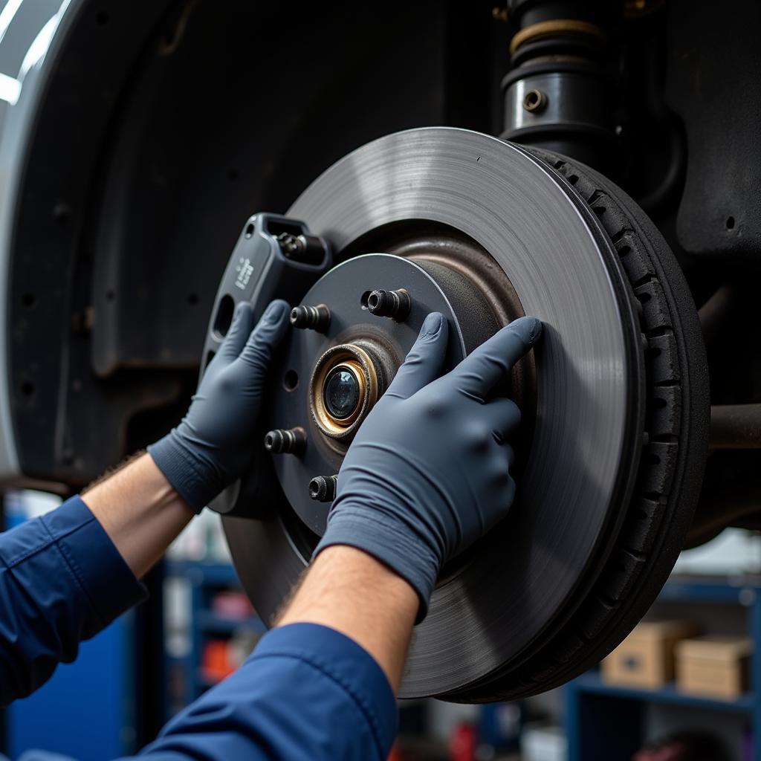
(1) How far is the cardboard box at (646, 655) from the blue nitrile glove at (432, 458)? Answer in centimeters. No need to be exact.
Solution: 228
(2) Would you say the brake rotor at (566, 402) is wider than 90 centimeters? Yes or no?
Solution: No.
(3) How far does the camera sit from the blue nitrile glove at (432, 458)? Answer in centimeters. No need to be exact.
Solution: 91
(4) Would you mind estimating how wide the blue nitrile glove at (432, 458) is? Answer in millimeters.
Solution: 112
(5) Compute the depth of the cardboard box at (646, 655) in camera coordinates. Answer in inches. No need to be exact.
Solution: 120
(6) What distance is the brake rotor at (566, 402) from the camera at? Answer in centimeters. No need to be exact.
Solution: 92
